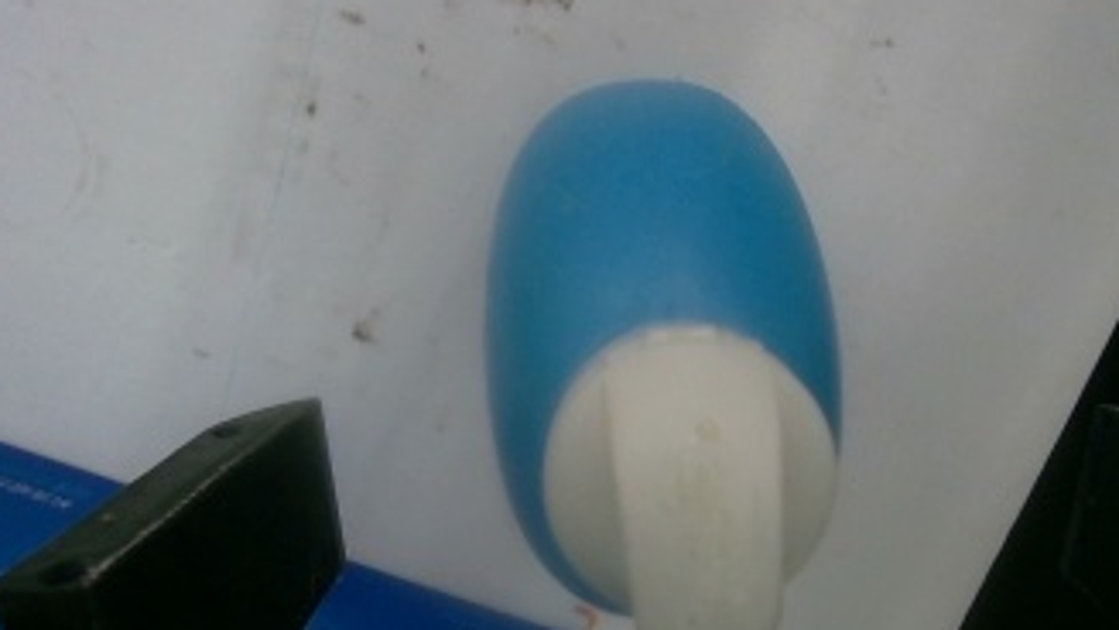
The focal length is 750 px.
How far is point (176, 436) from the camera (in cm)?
26.9
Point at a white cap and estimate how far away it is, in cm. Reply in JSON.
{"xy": [689, 505], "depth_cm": 7.6}
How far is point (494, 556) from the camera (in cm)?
28.4
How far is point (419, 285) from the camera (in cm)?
25.9
